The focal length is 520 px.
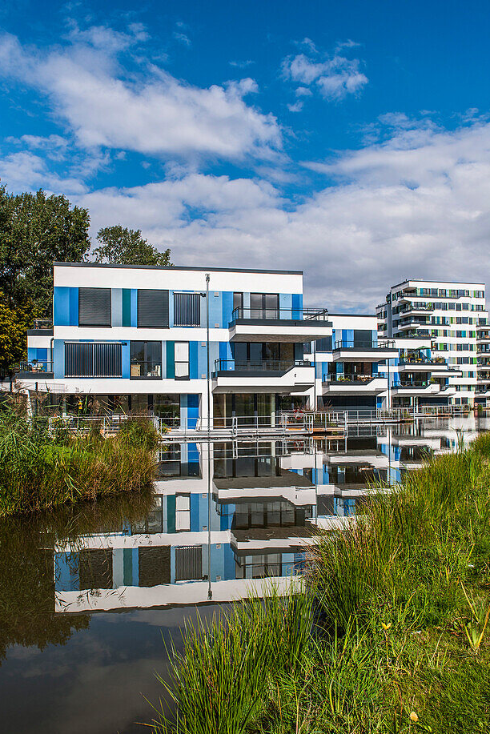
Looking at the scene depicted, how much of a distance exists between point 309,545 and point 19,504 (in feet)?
18.5

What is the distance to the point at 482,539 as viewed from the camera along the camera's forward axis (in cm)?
616

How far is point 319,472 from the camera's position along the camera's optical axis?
15.5 m

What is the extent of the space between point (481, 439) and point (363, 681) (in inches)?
511

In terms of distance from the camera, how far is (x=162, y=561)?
693cm

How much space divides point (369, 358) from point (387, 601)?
127ft

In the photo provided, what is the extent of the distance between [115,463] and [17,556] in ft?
17.3

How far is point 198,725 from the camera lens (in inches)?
112

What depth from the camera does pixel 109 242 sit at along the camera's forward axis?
1984 inches

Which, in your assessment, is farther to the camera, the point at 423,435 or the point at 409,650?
the point at 423,435

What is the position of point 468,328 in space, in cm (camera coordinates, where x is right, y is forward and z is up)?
(3299, 7741, 559)

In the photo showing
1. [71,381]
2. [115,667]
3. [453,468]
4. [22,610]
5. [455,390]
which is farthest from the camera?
[455,390]

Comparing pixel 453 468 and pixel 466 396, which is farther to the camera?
pixel 466 396

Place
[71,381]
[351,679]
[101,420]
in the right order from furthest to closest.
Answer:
[71,381], [101,420], [351,679]

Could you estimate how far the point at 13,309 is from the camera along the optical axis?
125 feet

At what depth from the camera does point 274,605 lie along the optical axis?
3.81 metres

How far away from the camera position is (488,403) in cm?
7815

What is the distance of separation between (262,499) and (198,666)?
8166 mm

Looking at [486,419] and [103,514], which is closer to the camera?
[103,514]

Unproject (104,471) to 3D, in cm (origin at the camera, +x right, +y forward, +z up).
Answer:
(-322, 1165, -241)

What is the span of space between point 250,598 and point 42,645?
1988 mm

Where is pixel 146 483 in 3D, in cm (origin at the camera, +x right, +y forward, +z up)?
(-254, 1308, -301)

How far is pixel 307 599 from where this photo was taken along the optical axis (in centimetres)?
425
